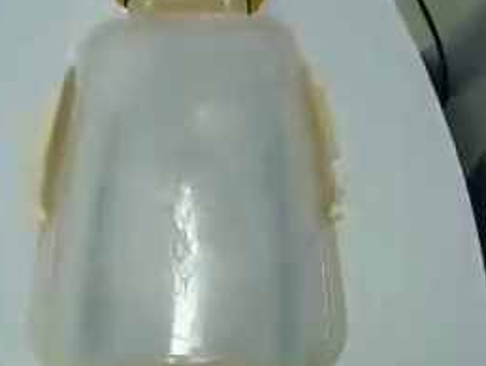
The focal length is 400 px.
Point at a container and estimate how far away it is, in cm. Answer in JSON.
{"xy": [187, 304], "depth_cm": 17.8}
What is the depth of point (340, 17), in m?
0.30
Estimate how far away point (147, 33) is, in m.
0.23
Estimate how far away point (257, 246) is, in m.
0.19
